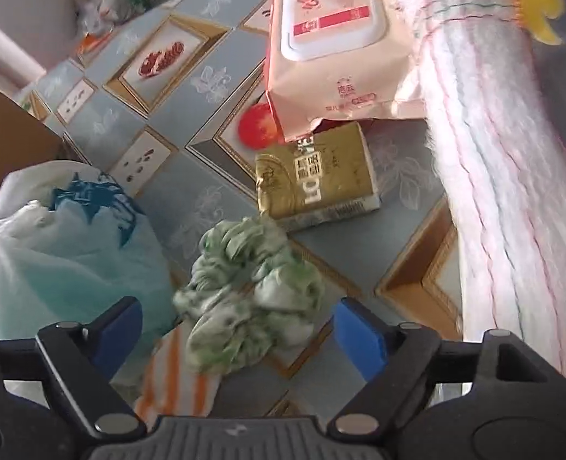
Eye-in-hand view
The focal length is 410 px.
viewer distance to the green-and-white scrunchie (cm)	22
pixel of the blue-grey cloth	(210, 198)
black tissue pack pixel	Not visible
gold tissue pack (x, y)	(313, 177)
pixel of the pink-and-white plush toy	Not in view
range the spot at pixel (256, 75) to the spot at pixel (564, 330) (cm)	31
